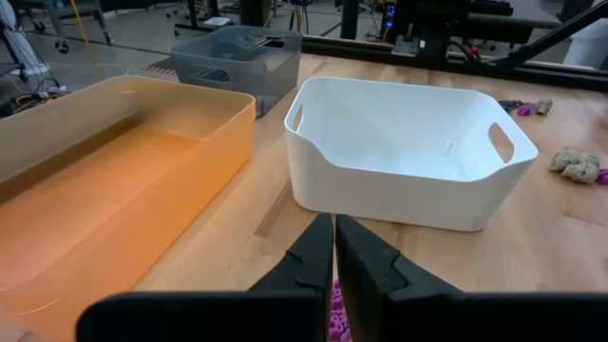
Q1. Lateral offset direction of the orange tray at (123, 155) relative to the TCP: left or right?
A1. Going by the photo, left.

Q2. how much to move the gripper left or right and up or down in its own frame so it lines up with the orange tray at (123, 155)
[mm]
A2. It's 216 mm to the left and 42 mm down.

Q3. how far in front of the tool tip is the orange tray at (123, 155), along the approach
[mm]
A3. 233 mm along the approach axis.

